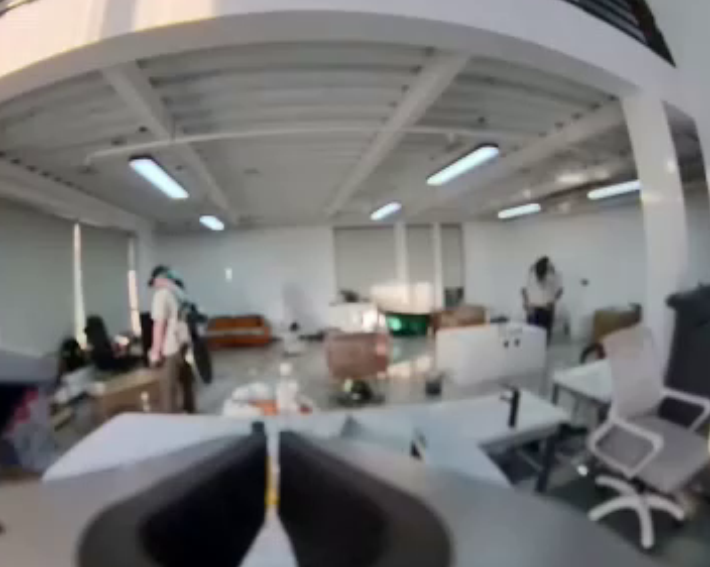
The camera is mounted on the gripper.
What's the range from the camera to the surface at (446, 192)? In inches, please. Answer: 204.7
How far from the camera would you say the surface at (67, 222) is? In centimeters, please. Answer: 296.7
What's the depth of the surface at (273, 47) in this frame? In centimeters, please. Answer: 154.3
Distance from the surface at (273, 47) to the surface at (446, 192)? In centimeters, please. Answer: 417.6
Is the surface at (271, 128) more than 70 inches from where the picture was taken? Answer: Yes.
